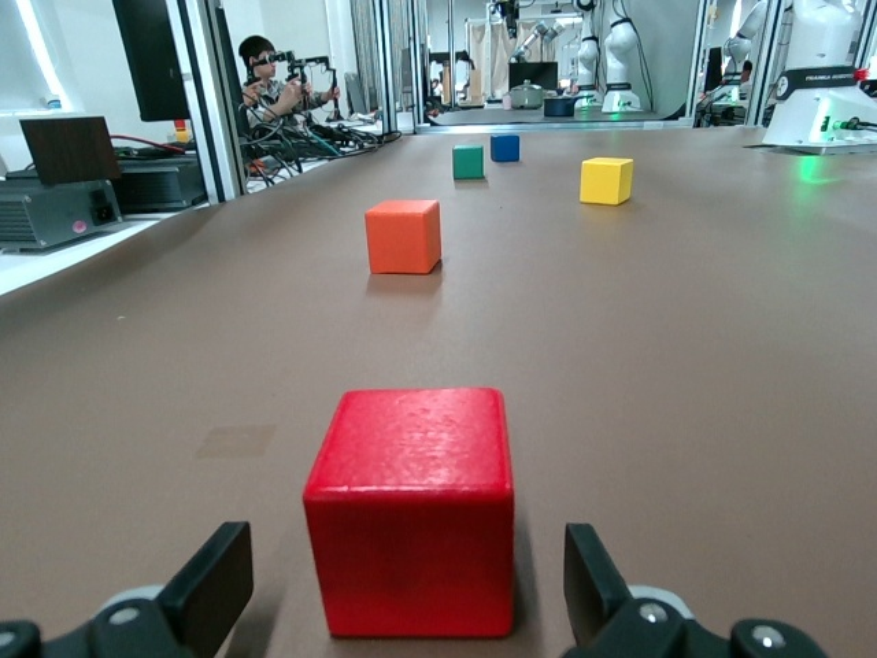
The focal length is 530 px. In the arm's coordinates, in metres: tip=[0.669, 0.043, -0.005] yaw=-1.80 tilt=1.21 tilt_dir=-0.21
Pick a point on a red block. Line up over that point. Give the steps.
Red block: at (409, 492)
Spot straight below the gripper: (409, 535)
Offset right in the image ≈ 0.006 m
Offset up in the image ≈ -0.028 m (measured parallel to the ground, though from here the point appears above the landing spot)
Image right, in the arm's axes = (cos(yaw), sin(yaw)) = (cos(-1.80), sin(-1.80)) = (-0.227, -0.974)
Image up, in the arm's axes = (-sin(yaw), cos(yaw)) = (0.974, -0.227)
Move = offset right × image right + offset up × image up = 0.006 × (-0.227, -0.974) + (-0.028) × (0.974, -0.227) = (-0.029, 0.001) m
Target = tip + move = (0.669, 0.043) + (-0.029, 0.001) = (0.640, 0.044) m
Distance to move = √((-0.029)² + 0.001²) = 0.029 m
Lined up before the move (within 0.02 m)? 0.029 ≥ 0.02, so no
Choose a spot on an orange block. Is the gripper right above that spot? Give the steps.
Orange block: at (403, 229)
Spot straight below the gripper: (409, 535)
Offset right in the image ≈ -0.017 m
Offset up in the image ≈ 0.277 m
Image right, in the arm's axes = (cos(yaw), sin(yaw)) = (cos(-1.80), sin(-1.80)) = (-0.227, -0.974)
Image up, in the arm's axes = (-sin(yaw), cos(yaw)) = (0.974, -0.227)
Move = offset right × image right + offset up × image up = -0.017 × (-0.227, -0.974) + 0.277 × (0.974, -0.227) = (0.274, -0.046) m
Target = tip + move = (0.669, 0.043) + (0.274, -0.046) = (0.943, -0.003) m
Distance to move = √(0.274² + (-0.046)²) = 0.278 m
Lined up (within 0.02 m)? 0.278 ≥ 0.02, so no
